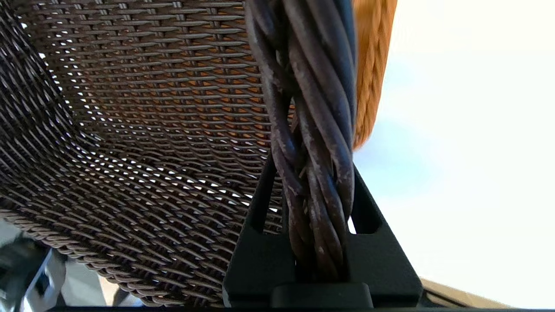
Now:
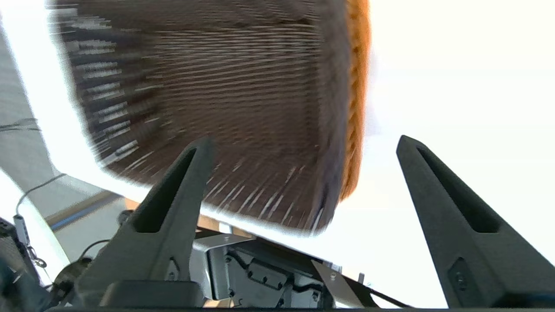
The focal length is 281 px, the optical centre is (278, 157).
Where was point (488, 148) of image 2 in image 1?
[486, 108]
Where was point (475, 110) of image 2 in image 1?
[477, 66]
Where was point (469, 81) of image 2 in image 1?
[475, 32]
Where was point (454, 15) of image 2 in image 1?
out of view
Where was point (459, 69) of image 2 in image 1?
[465, 18]
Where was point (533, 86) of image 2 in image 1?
[542, 39]
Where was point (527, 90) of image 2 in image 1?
[534, 43]
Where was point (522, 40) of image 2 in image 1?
out of view
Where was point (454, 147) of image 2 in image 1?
[451, 107]
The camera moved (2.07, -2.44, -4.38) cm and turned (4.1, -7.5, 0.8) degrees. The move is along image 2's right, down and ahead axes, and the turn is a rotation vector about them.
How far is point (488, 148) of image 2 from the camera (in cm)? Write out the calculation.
Same point in image 1: (486, 108)
Lens distortion: small
Without the rotation = (486, 108) rotated by (-4.1, 7.5, -0.8) degrees = (546, 121)
Parallax in x = 546 − 488 = 58 px
Pixels from centre = 546 − 278 = 268 px
Depth = (focal length × move right − pixels from centre × move ahead) / parallax = (281 × 2.07 − 268 × (-4.38)) / 58 = (581.67 − (-1173.84)) / 58 = 1755.51 / 58 = 30.3 cm
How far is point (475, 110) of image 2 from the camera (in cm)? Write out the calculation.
Same point in image 1: (477, 66)
Lens distortion: small
Without the rotation = (477, 66) rotated by (-4.1, 7.5, -0.8) degrees = (531, 76)
Parallax in x = 531 − 475 = 56 px
Pixels from centre = 531 − 278 = 253 px
Depth = (focal length × move right − pixels from centre × move ahead) / parallax = (281 × 2.07 − 253 × (-4.38)) / 56 = (581.67 − (-1108.14)) / 56 = 1689.81 / 56 = 30.2 cm
